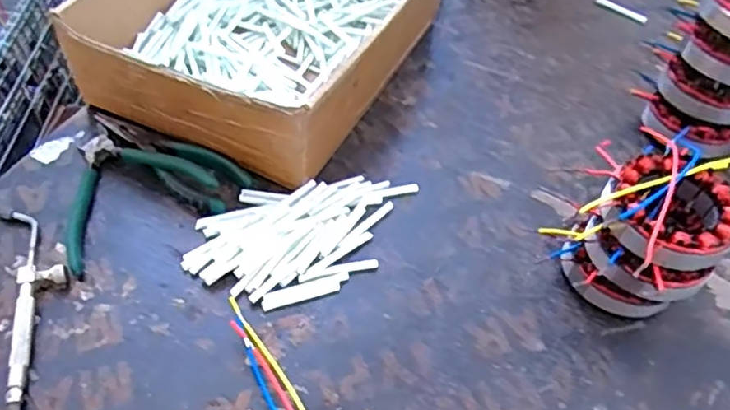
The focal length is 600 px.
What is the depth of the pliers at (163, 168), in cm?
49.0
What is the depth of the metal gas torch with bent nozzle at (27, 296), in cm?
43.4
